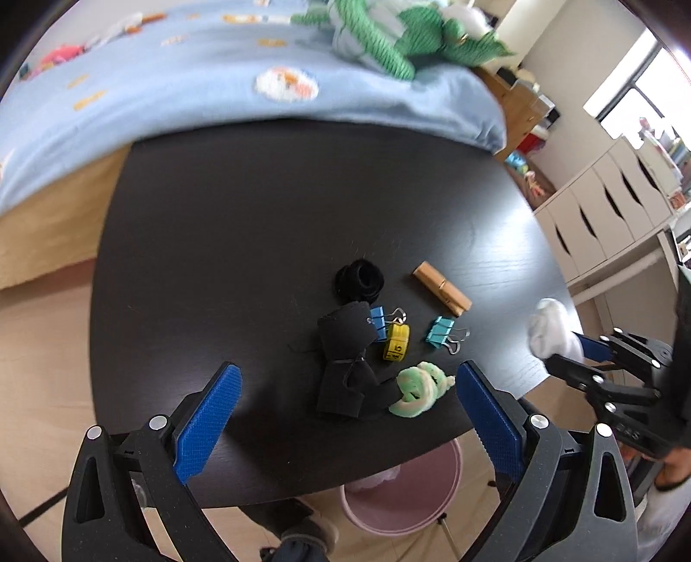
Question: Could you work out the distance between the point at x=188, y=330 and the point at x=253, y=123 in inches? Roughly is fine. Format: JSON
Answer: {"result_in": 10}

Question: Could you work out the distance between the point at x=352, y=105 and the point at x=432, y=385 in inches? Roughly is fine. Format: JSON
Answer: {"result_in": 13}

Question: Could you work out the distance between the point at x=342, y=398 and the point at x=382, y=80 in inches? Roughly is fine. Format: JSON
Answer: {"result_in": 16}

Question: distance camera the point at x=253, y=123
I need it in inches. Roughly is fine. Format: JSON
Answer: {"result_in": 10}

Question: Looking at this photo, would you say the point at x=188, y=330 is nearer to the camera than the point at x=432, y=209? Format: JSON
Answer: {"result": true}

